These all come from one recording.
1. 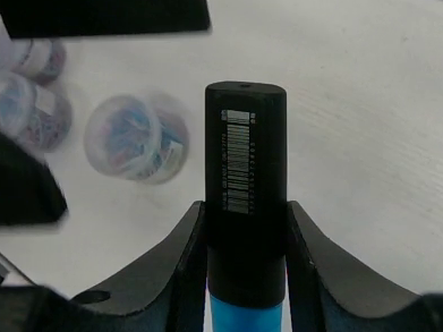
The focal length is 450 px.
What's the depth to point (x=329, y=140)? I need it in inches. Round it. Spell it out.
twelve inches
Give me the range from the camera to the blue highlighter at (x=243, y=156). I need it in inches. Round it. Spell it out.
five inches
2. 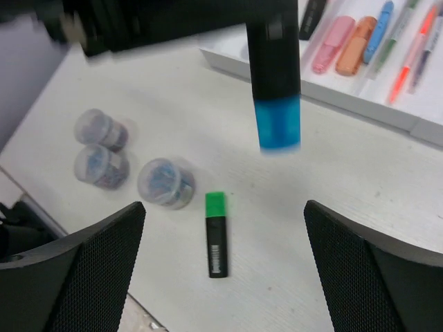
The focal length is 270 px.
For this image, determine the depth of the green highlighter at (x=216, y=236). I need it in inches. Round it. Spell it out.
thirteen inches
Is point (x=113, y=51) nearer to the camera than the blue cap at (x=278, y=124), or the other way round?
point (x=113, y=51)
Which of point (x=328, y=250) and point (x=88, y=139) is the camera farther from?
point (x=88, y=139)
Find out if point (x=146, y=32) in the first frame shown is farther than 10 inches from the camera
no
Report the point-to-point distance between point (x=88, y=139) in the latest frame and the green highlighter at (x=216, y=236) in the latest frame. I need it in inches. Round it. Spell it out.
ten inches
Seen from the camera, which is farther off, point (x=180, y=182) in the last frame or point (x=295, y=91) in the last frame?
point (x=180, y=182) in the last frame
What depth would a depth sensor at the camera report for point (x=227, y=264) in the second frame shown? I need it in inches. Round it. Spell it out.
thirteen inches
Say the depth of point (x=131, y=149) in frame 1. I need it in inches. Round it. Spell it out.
thirteen inches
